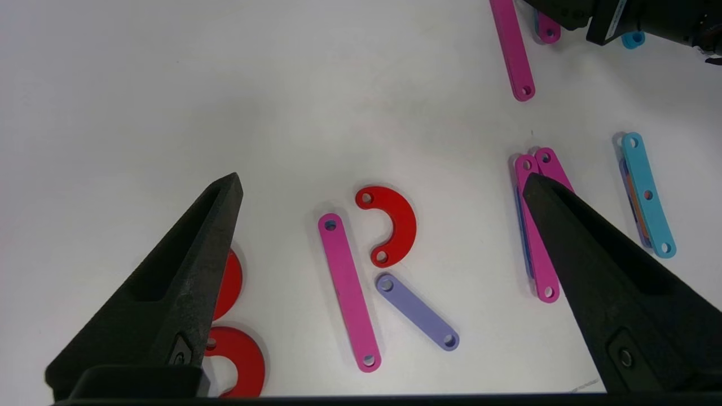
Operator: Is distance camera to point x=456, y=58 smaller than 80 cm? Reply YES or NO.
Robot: YES
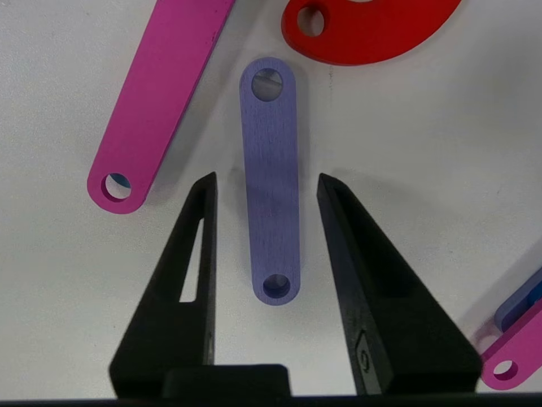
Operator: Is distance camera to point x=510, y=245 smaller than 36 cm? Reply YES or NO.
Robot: YES
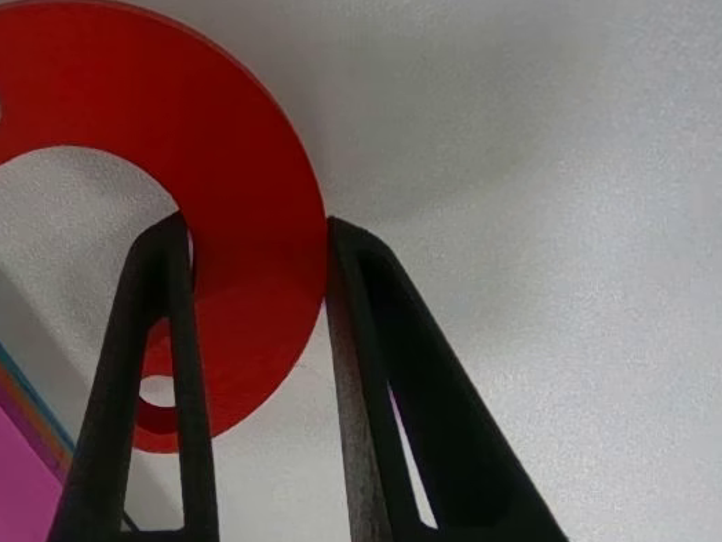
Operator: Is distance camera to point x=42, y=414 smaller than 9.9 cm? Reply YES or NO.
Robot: NO
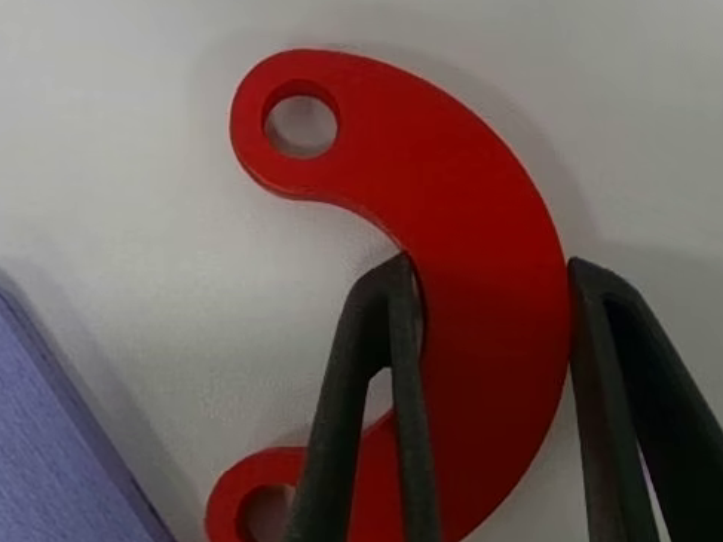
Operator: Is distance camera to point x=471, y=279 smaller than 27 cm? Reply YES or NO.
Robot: YES
